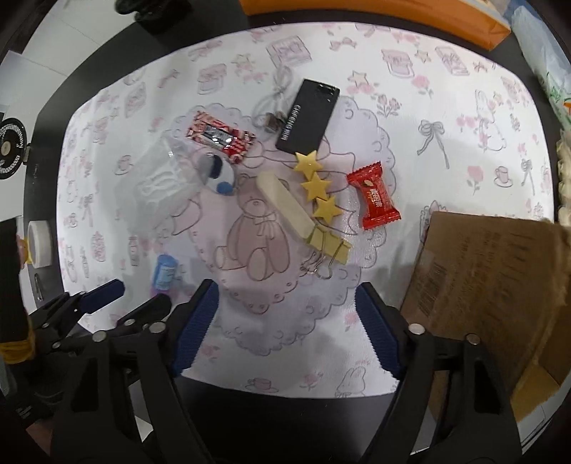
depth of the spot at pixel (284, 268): 6.7 inches
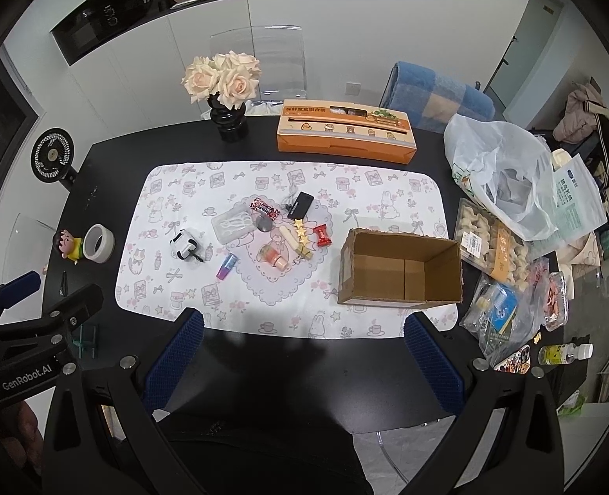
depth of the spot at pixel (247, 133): 21.6 inches
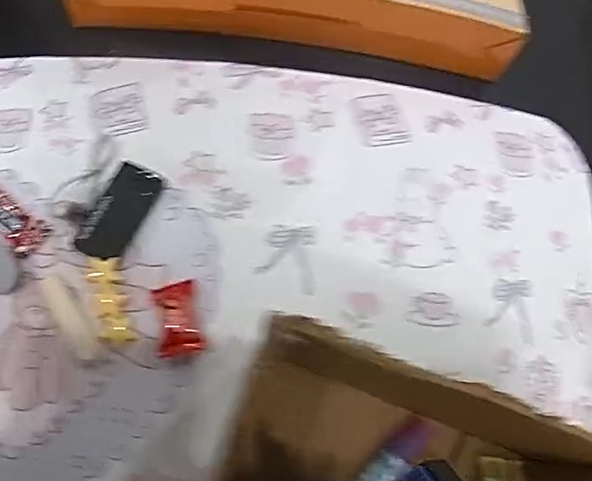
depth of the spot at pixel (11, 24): 14.8 inches
